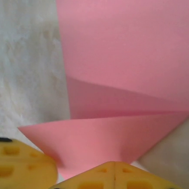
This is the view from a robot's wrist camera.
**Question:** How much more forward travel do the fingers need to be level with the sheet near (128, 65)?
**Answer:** The sheet near (128, 65) is 0.9 inches ahead.

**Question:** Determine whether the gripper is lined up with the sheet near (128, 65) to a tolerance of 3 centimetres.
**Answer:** Nope.

